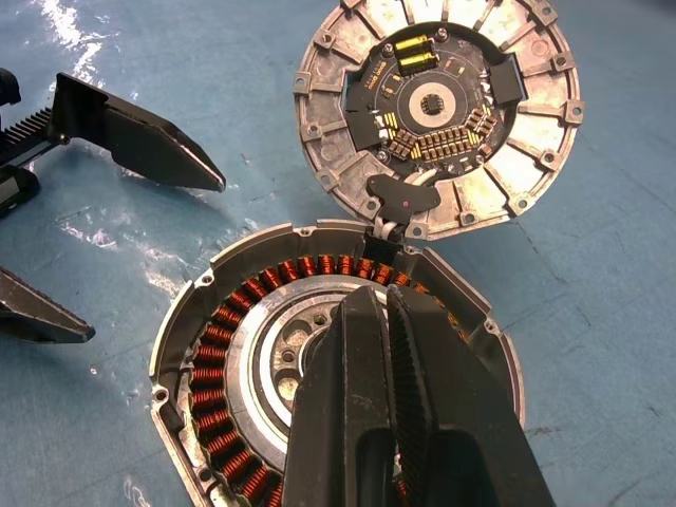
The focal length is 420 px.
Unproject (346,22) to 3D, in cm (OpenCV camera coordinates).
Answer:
(0.5, -8.0, 14.1)

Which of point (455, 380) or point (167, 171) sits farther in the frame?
point (167, 171)

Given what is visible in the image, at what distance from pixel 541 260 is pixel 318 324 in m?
0.11

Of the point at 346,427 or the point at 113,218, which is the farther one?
the point at 113,218

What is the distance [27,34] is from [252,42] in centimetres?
13.7

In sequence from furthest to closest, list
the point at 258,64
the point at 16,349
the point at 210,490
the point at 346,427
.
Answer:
the point at 258,64
the point at 16,349
the point at 210,490
the point at 346,427

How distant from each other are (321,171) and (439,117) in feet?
0.15

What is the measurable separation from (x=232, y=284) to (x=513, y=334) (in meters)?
0.10

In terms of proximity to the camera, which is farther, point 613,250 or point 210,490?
point 613,250

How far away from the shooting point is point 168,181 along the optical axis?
173 mm

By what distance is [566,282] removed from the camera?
17.3 cm

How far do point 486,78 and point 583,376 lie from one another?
0.362ft

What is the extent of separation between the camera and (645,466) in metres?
0.13

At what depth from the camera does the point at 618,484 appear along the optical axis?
5.04 inches

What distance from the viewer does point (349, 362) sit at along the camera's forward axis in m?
0.07

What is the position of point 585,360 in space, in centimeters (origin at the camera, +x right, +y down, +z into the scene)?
(9.3, 3.9, 15.2)

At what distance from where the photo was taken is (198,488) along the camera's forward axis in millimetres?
100

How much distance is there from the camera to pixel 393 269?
0.457 feet

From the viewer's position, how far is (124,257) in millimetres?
160

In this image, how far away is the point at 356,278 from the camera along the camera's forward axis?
134mm

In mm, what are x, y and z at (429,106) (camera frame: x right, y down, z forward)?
(33, -50, 140)

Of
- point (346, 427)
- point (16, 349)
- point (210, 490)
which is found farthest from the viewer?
point (16, 349)

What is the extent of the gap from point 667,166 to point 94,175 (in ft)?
0.98
